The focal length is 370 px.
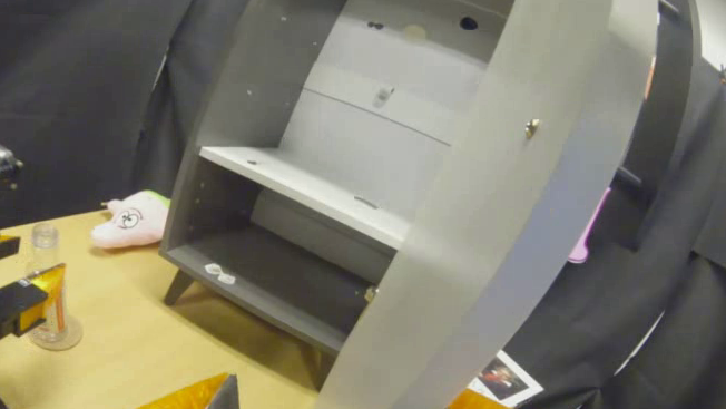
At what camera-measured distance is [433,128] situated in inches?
28.15

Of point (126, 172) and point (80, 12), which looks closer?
point (80, 12)

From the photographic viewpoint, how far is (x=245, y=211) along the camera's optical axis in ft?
2.376

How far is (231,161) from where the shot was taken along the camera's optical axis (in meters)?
0.485

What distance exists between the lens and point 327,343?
47.9 cm

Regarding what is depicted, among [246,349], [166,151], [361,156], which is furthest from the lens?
[166,151]

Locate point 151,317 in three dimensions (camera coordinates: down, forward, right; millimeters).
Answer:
(204, 483, -345)

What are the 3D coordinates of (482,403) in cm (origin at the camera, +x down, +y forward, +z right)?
(8.0, 10.7, 4.7)

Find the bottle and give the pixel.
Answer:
[48, 279]

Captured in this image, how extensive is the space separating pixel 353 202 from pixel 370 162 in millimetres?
218

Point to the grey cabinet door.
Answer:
(497,202)

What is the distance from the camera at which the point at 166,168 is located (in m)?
1.045

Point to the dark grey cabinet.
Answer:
(284, 167)

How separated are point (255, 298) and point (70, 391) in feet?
1.074

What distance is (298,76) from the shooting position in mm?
697

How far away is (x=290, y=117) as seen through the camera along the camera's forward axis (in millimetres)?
748

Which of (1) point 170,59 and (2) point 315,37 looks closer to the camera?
(2) point 315,37

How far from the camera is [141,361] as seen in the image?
15.52 inches

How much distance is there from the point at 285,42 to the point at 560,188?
64.4 centimetres

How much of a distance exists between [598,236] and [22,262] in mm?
1326
